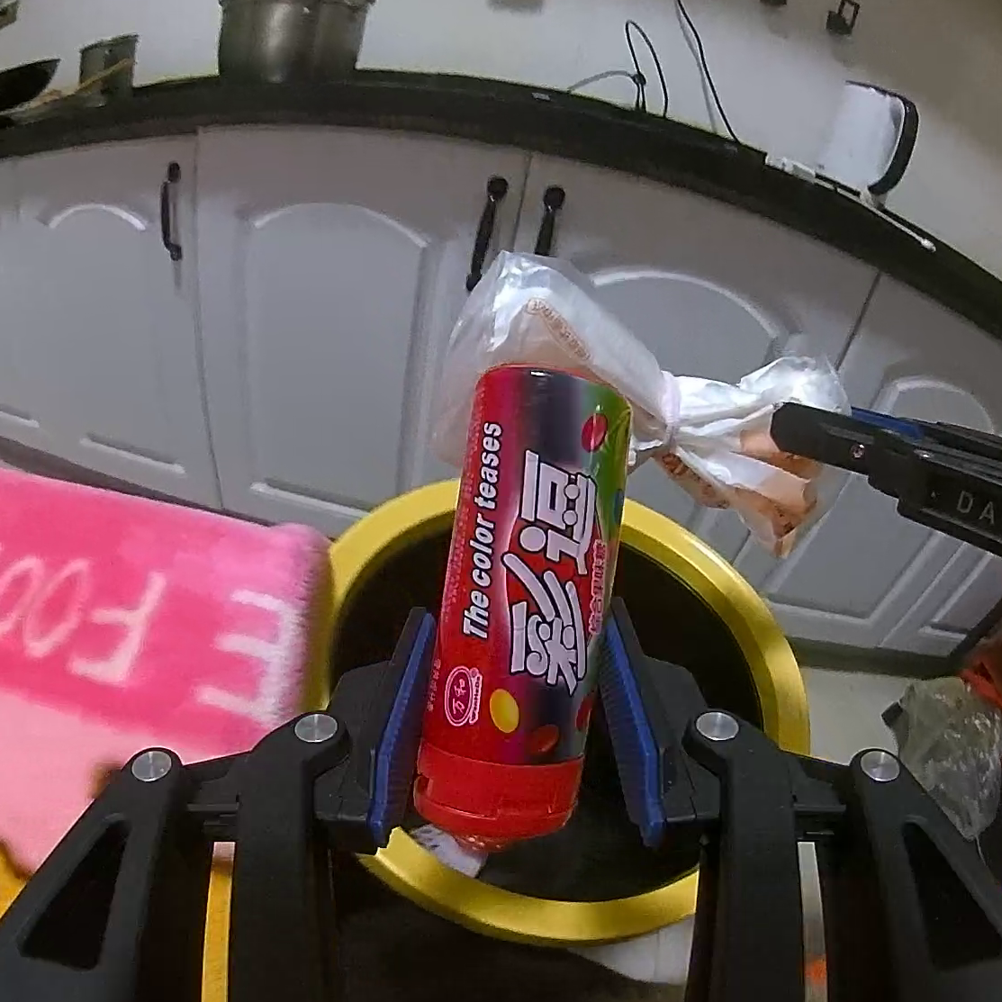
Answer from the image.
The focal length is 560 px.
Estimate the distance that separates the bag located at (582, 342) and the red candy tube located at (524, 603). Report lengths in centimeters. Use a full sentence. -> The vector from the bag located at (582, 342) to the red candy tube located at (524, 603) has a length of 9.3 centimetres.
1 centimetre: is the red candy tube located at (524, 603) wider than that? -> yes
I need to know which is nearer the camera, the red candy tube located at (524, 603) or the bag located at (582, 342). Use a full sentence. -> Comparing how far the red candy tube located at (524, 603) and the bag located at (582, 342) are from the camera, the nearer is the red candy tube.
Let me know the depth of the yellow-rimmed bin located at (743, 613). Report lengths in centimeters. Use a full sentence. -> From where the picture was taken, the yellow-rimmed bin located at (743, 613) is about 30.8 centimetres away.
